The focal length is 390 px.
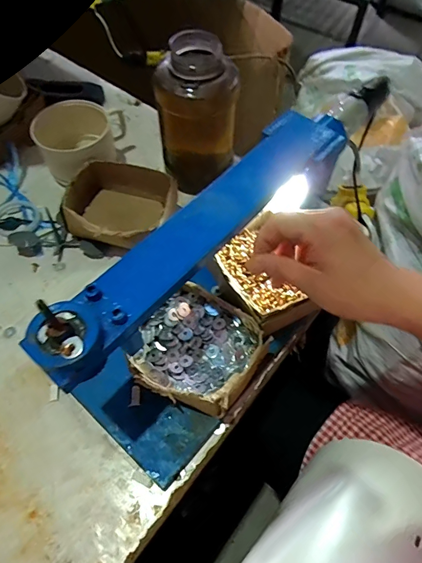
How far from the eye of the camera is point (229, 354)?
1.357ft

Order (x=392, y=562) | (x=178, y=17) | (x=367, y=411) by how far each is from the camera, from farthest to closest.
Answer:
(x=178, y=17)
(x=367, y=411)
(x=392, y=562)

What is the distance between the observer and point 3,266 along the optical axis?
0.516 meters

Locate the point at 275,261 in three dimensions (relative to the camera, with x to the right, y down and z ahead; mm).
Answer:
(54, -17, 324)

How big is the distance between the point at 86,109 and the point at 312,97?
738 millimetres

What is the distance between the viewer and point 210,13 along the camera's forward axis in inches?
46.30

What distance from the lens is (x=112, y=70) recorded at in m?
1.132

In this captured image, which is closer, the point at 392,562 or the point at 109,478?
the point at 392,562

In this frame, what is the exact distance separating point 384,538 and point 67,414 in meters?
0.318

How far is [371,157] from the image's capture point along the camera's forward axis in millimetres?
996

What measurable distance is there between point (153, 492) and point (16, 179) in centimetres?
48.3

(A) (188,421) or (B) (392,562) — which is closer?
(B) (392,562)

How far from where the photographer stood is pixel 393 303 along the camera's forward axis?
30.8 cm

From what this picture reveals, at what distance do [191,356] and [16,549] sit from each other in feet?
0.771

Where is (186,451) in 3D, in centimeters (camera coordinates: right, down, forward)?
(-2.4, 17.0, 38.7)

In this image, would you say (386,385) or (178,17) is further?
(178,17)

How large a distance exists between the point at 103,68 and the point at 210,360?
3.447 ft

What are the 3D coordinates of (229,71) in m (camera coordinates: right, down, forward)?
(0.023, -0.263, 0.483)

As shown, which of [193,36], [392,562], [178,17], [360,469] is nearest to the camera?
[392,562]

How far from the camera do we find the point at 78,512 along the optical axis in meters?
0.368

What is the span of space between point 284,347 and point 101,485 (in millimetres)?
242

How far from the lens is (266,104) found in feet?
3.834

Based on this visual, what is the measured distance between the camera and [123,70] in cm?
113.5
